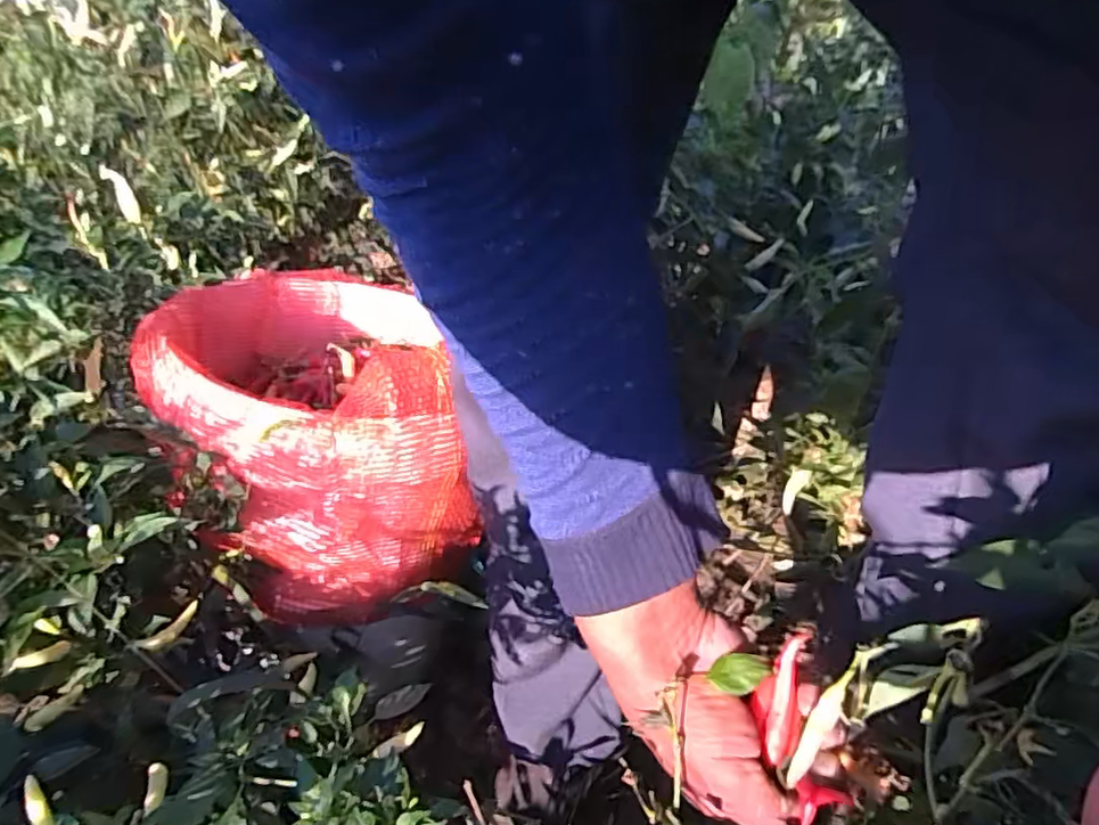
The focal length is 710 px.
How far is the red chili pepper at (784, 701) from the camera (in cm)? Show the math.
Edges: (792, 635), (778, 770)
Real size ≈ 6.8 cm
Apparent size = √((792 − 778)² + (770 − 635)²) = 136 px
Distance from the camera = focal length × real size / apparent size = 710 × 6.8 / 136 = 35.5 cm
